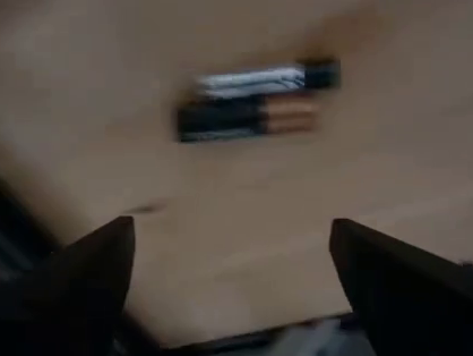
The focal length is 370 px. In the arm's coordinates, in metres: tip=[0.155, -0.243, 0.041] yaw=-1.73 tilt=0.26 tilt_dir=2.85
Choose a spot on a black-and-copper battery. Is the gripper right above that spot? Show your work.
Black-and-copper battery: at (252, 116)
Going straight down, the gripper lands at: (227, 150)
Gap right in the image ≈ 0.008 m
Gap up in the image ≈ 0.019 m
Image right, in the arm's axes = (cos(yaw), sin(yaw)) = (cos(-1.73), sin(-1.73)) = (-0.159, -0.987)
Image up, in the arm's axes = (-sin(yaw), cos(yaw)) = (0.987, -0.159)
Move = gap right * image right + gap up * image up = 0.008 * (-0.159, -0.987) + 0.019 * (0.987, -0.159) = (0.017, -0.011) m
New position = tip + move = (0.155, -0.243) + (0.017, -0.011) = (0.172, -0.254) m
Length of the move = sqrt(0.017^2 + (-0.011)^2) = 0.02025 m
Lined up (within 0.02 m)? 0.02025 >= 0.02, so no
